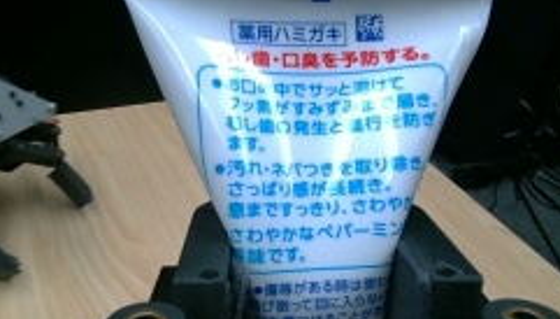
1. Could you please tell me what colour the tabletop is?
Light wood brown
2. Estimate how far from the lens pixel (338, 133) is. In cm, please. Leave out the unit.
8.0
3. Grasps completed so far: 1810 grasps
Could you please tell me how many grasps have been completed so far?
1810 grasps
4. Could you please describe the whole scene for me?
A white tube printed with blue and red Japanese text is held upright between two black gripper jaws. Behind it is a light wood-grain tabletop, with part of a dark mechanical object at the left. The background beyond the table is dark, with some black cables visible on the right.
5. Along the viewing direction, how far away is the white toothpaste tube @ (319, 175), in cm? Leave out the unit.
8.0
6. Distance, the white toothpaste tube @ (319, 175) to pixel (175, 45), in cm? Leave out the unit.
3.0
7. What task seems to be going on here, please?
A gripper seems to be grasping or holding up a tube of toothpaste.
